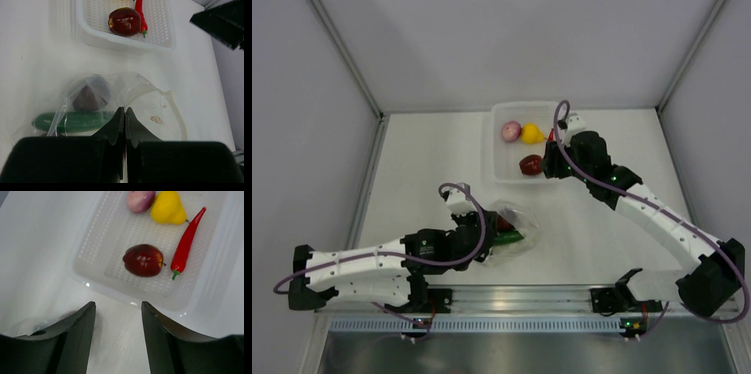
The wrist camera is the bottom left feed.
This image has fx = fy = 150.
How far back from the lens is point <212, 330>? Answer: 32.3 centimeters
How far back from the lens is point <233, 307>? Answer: 32.4 centimeters
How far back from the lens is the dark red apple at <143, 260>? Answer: 31.2 centimeters
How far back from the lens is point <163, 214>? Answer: 34.7 centimeters
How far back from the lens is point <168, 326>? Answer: 8.5 centimeters
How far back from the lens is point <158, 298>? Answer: 35.9 centimeters
